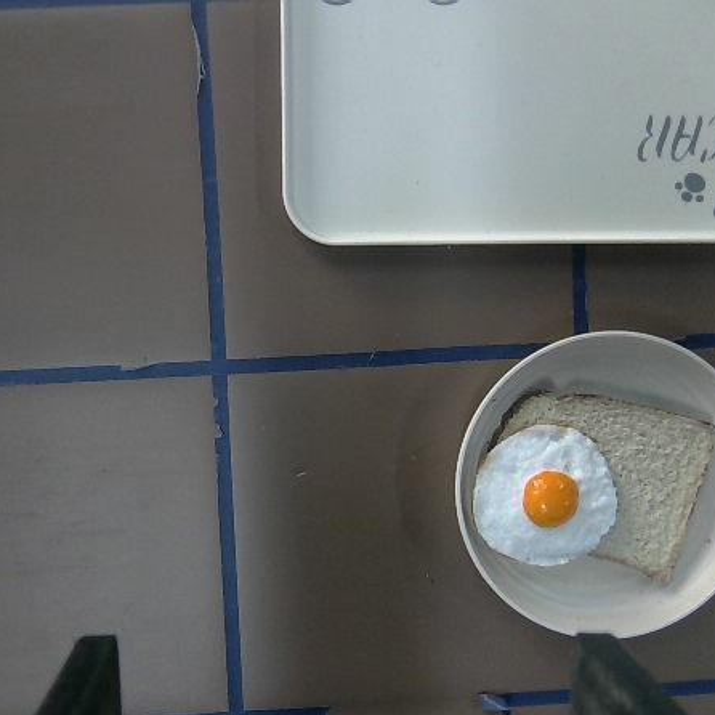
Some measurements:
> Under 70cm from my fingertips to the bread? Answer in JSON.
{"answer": true}
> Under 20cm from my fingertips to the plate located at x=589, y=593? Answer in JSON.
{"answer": false}
